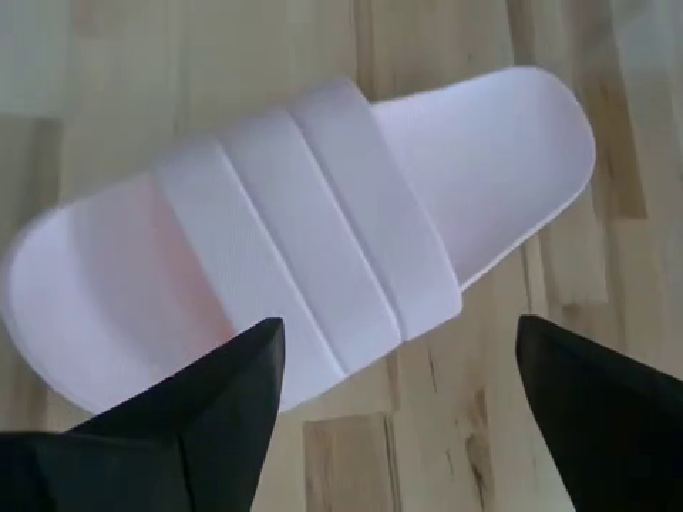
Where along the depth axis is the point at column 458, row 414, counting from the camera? 20.6 centimeters.
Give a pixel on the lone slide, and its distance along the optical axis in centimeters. column 312, row 214, 14.2 centimeters
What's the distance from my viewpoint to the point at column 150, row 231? 17.7 centimeters.
